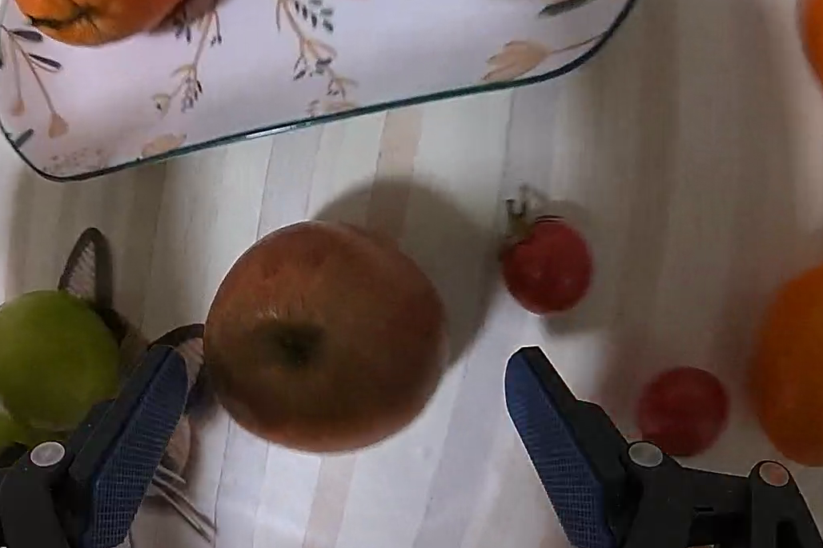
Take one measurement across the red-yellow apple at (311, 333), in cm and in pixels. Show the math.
Actual size: about 5.9 cm
Edges: (216, 291), (435, 389)
Size in pixels = sqrt((435 - 216)^2 + (389 - 291)^2) = 240 px
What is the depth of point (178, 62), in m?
0.178
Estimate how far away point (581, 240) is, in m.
0.129
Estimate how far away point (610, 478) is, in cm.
6.7
